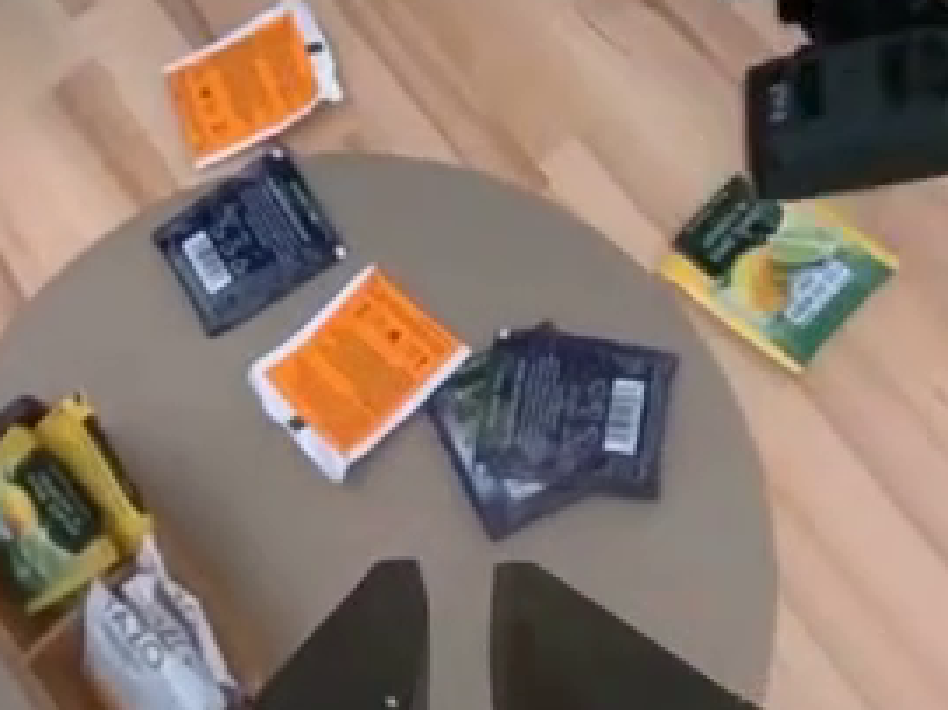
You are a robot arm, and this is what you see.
Which side of the orange packet seen at [362, 361] is the midpoint between the orange packet seen at [362, 361] and the yellow-green packet seen at [774, 264], right or left?
Right.
Which side edge, left or right, could the yellow-green packet seen at [774, 264] reach with the shorter sideways trip?
Right.
Suppose a pointer is wrongly resting on the dark blue packet seen at [582, 389] instead of the orange packet seen at [362, 361]. To fix it, should it slide right or left in the picture?
Left.
